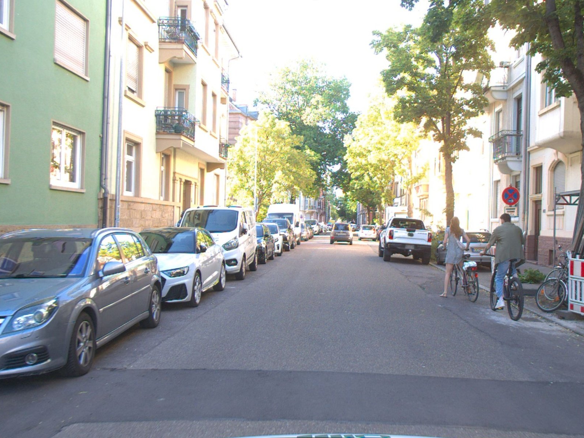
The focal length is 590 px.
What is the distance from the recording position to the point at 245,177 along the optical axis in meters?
56.5

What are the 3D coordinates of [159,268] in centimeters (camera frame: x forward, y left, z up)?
(905, 202, -71)

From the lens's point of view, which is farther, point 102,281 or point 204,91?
point 204,91

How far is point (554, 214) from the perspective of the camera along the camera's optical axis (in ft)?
69.9

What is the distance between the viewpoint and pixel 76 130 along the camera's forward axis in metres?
16.1

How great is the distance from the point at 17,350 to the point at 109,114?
538 inches

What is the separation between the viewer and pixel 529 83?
79.8 ft

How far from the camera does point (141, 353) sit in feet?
23.0

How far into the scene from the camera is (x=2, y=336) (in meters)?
5.26

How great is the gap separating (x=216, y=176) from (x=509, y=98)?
55.3ft

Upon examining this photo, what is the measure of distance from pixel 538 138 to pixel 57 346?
18.7 meters

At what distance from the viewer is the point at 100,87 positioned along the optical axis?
57.4 ft

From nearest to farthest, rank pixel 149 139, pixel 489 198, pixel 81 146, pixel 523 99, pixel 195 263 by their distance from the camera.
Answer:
pixel 195 263 < pixel 81 146 < pixel 149 139 < pixel 523 99 < pixel 489 198

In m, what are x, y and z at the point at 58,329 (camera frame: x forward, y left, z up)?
(5.53, 2.15, -0.97)

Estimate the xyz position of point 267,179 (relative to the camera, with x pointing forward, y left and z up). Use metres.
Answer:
(53.48, 2.22, 3.40)

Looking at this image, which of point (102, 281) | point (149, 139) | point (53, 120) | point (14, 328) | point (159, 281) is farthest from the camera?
point (149, 139)

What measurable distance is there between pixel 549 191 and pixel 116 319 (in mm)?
19169

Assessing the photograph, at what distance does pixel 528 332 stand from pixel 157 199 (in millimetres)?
16733

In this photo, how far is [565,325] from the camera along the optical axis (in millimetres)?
9904

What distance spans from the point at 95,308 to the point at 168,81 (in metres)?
19.7

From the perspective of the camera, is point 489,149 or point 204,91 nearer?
point 204,91

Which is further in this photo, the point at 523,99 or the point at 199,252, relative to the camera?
the point at 523,99

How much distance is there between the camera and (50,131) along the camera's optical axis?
1460 cm
